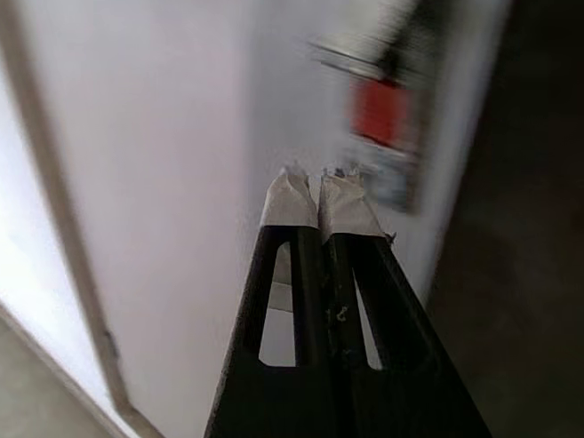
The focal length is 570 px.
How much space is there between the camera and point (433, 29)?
36.1 centimetres

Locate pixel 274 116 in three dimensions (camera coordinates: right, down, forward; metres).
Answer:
(-0.016, -0.089, 0.501)

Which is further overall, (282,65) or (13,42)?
(13,42)

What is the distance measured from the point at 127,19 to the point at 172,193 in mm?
206

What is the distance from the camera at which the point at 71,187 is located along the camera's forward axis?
0.877 metres

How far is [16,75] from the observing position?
777 mm

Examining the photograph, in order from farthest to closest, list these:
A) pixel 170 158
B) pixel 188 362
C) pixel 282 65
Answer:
pixel 188 362 > pixel 170 158 > pixel 282 65

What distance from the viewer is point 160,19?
0.530 metres

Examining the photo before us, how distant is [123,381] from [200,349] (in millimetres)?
521

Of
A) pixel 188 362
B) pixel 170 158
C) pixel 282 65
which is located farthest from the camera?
pixel 188 362

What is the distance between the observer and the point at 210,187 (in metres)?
0.622

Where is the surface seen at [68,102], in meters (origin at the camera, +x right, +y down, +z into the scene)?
(-0.291, -0.151, 0.732)

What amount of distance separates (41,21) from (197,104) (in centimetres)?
26.2

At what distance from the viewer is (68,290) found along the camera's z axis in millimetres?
1109

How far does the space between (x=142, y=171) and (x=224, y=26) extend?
278 millimetres

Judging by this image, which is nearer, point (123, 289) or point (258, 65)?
point (258, 65)

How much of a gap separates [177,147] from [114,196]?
0.213 m

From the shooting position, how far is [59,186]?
2.948 ft

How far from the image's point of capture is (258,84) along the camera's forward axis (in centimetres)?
49.4

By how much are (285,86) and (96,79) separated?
29.1 centimetres

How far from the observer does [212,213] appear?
64.7 cm

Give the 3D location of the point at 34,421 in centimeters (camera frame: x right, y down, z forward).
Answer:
(-70.0, 55.1, 153.2)

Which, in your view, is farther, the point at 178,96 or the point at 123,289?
the point at 123,289
